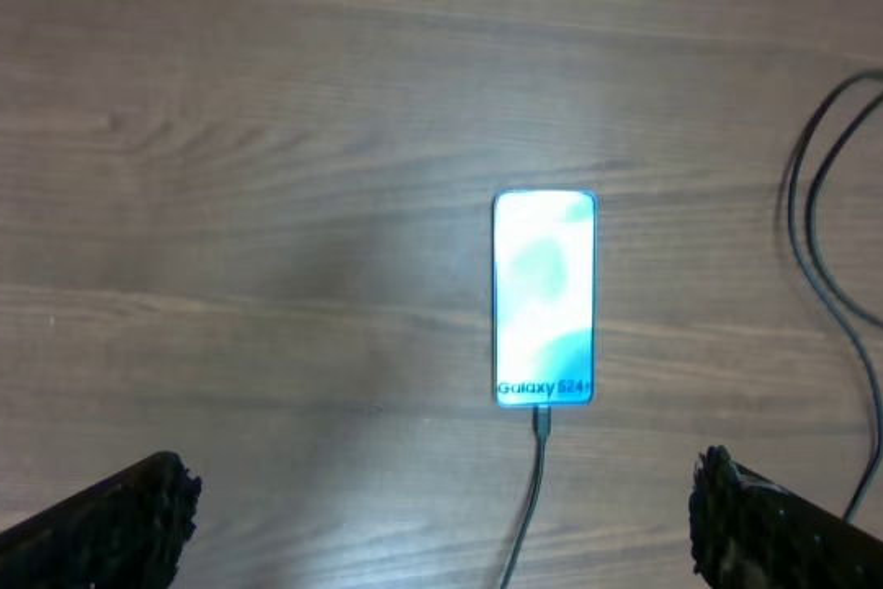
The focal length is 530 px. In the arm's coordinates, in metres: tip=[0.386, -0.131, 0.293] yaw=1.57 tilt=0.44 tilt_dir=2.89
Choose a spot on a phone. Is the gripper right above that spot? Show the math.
Phone: pixel (543, 220)
Where the gripper would land: (399, 327)
Gap right in the picture ≈ 0.104 m
Gap up in the picture ≈ 0.079 m
Picture right, in the arm's axes = (cos(yaw), sin(yaw)) = (cos(1.57), sin(1.57)) = (0.001, 1.000)
Picture up, in the arm's axes = (-sin(yaw), cos(yaw)) = (-1.000, 0.001)
Move = gap right * picture right + gap up * picture up = 0.104 * (0.001, 1.000) + 0.079 * (-1.000, 0.001) = (-0.079, 0.104) m
New position = tip + move = (0.386, -0.131) + (-0.079, 0.104) = (0.307, -0.027) m
Distance to move = sqrt((-0.079)^2 + 0.104^2) = 0.131 m
Lined up (within 0.02 m)? 0.131 >= 0.02, so no
